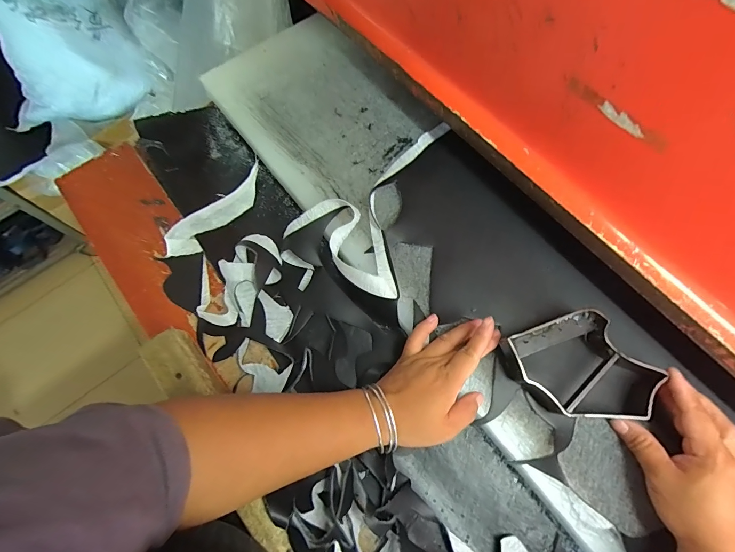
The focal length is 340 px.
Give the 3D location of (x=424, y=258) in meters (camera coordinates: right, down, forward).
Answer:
(0.070, -0.021, 0.419)

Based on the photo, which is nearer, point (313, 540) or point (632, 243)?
point (313, 540)

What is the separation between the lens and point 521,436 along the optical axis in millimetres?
351

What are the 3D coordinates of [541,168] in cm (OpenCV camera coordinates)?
(18.8, -11.6, 37.2)

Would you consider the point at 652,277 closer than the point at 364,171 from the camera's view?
Yes

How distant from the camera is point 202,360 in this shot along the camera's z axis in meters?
0.371

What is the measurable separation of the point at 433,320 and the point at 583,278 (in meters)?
0.190

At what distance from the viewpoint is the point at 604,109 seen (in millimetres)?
292

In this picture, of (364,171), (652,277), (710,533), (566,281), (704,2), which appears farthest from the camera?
(364,171)

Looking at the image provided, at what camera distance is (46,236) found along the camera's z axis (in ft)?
3.925

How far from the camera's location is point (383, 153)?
1.530 feet

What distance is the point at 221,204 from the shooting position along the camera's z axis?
461mm

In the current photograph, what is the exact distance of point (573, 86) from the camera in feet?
0.981

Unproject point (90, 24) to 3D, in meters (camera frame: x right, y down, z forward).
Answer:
(-0.740, -0.671, 0.917)

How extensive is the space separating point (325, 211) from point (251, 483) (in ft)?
0.964

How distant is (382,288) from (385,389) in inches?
4.26

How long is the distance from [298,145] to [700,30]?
397mm

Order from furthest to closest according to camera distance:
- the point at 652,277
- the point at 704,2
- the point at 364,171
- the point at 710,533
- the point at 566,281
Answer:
the point at 364,171 → the point at 566,281 → the point at 652,277 → the point at 710,533 → the point at 704,2

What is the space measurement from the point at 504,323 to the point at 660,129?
21.9cm

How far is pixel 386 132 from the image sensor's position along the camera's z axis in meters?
0.478

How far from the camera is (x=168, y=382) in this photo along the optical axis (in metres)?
0.341

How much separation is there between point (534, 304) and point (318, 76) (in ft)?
1.416

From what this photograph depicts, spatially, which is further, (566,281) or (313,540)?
(566,281)
